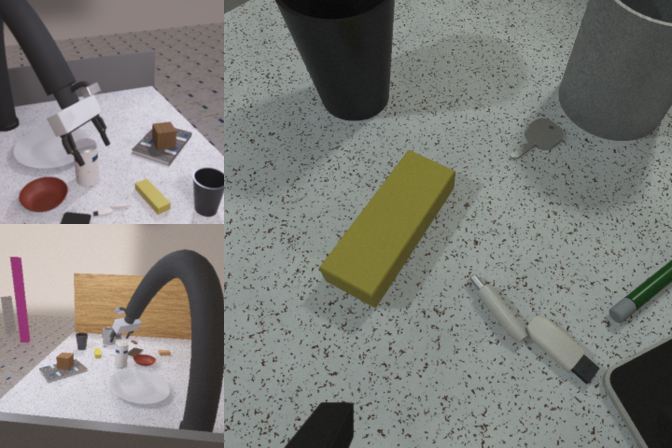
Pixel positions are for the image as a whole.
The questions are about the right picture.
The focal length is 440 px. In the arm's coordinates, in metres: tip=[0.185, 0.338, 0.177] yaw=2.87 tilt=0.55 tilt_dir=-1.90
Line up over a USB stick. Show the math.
USB stick: pixel (561, 348)
Spot straight below the gripper: (472, 444)
Offset right in the image ≈ 0.053 m
Offset up in the image ≈ 0.052 m
Image right, in the arm's axes = (cos(yaw), sin(yaw)) = (cos(2.87), sin(2.87)) = (-0.963, 0.268)
Image up, in the arm's axes = (-sin(yaw), cos(yaw)) = (-0.268, -0.963)
Move = offset right × image right + offset up × image up = 0.053 × (-0.963, 0.268) + 0.052 × (-0.268, -0.963) = (-0.065, -0.036) m
Goal = tip + move = (0.185, 0.338) + (-0.065, -0.036) = (0.120, 0.302) m
Distance to move = √((-0.065)² + (-0.036)²) = 0.074 m
Already lined up (within 0.02 m)? 0.074 ≥ 0.02, so no
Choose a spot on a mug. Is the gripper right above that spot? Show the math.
Mug: pixel (635, 61)
Spot straight below the gripper: (472, 444)
Offset right in the image ≈ 0.105 m
Offset up in the image ≈ 0.226 m
Image right, in the arm's axes = (cos(yaw), sin(yaw)) = (cos(2.87), sin(2.87)) = (-0.963, 0.268)
Image up, in the arm's axes = (-sin(yaw), cos(yaw)) = (-0.268, -0.963)
Move = offset right × image right + offset up × image up = 0.105 × (-0.963, 0.268) + 0.226 × (-0.268, -0.963) = (-0.162, -0.189) m
Goal = tip + move = (0.185, 0.338) + (-0.162, -0.189) = (0.023, 0.149) m
Distance to move = √((-0.162)² + (-0.189)²) = 0.249 m
Lined up (within 0.02 m)? 0.249 ≥ 0.02, so no
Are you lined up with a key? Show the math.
Key: pixel (539, 136)
Spot straight below the gripper: (472, 444)
Offset right in the image ≈ 0.056 m
Offset up in the image ≈ 0.221 m
Image right, in the arm's axes = (cos(yaw), sin(yaw)) = (cos(2.87), sin(2.87)) = (-0.963, 0.268)
Image up, in the arm's axes = (-sin(yaw), cos(yaw)) = (-0.268, -0.963)
Move = offset right × image right + offset up × image up = 0.056 × (-0.963, 0.268) + 0.221 × (-0.268, -0.963) = (-0.113, -0.198) m
Goal = tip + move = (0.185, 0.338) + (-0.113, -0.198) = (0.072, 0.140) m
Distance to move = √((-0.113)² + (-0.198)²) = 0.228 m
Lined up (within 0.02 m)? 0.228 ≥ 0.02, so no
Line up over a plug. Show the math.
Plug: pixel (499, 310)
Spot straight below the gripper: (472, 444)
Offset right in the image ≈ 0.017 m
Offset up in the image ≈ 0.074 m
Image right, in the arm's axes = (cos(yaw), sin(yaw)) = (cos(2.87), sin(2.87)) = (-0.963, 0.268)
Image up, in the arm's axes = (-sin(yaw), cos(yaw)) = (-0.268, -0.963)
Move = offset right × image right + offset up × image up = 0.017 × (-0.963, 0.268) + 0.074 × (-0.268, -0.963) = (-0.036, -0.067) m
Goal = tip + move = (0.185, 0.338) + (-0.036, -0.067) = (0.149, 0.271) m
Distance to move = √((-0.036)² + (-0.067)²) = 0.076 m
Already lined up (within 0.02 m)? 0.076 ≥ 0.02, so no
